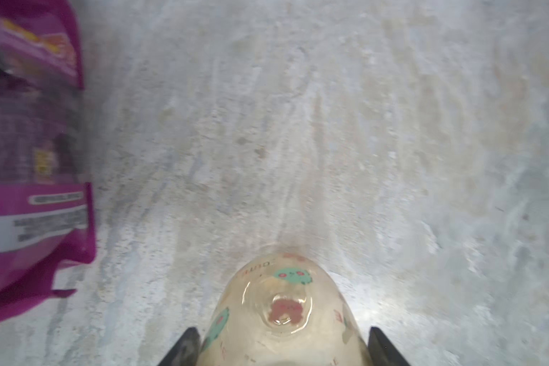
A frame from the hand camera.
How far in front of the tool tip does the purple snack packet sit along the approach axis, ignoring sideways offset in meters? Reply in plain English.
=> Around 0.023m forward.
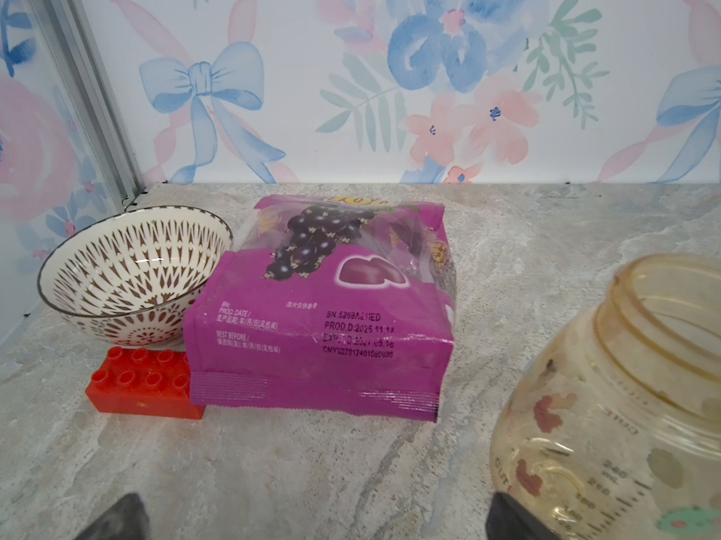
How far in front of the tool tip does the purple snack packet sit along the approach axis, ignoring sideways offset in meters? Reply in plain English.
=> Around 0.086m forward.
